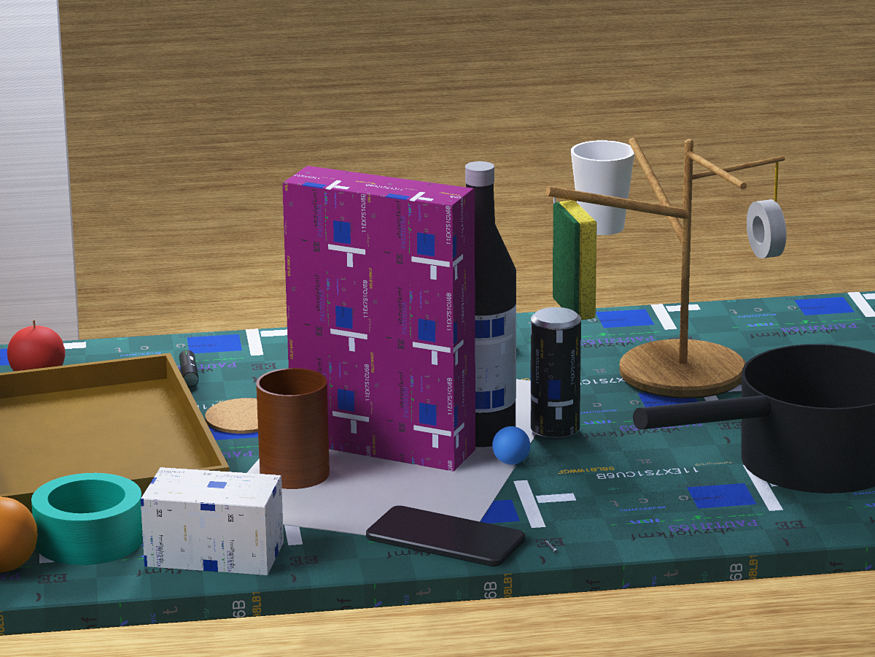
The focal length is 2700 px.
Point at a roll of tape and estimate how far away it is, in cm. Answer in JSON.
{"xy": [766, 228], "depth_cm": 297.9}
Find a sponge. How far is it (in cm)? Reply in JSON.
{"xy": [574, 258], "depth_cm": 286.6}
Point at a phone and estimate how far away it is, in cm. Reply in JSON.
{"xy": [445, 535], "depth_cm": 265.0}
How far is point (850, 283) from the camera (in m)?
5.11
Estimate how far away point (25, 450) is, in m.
2.85
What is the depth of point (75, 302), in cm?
457.4
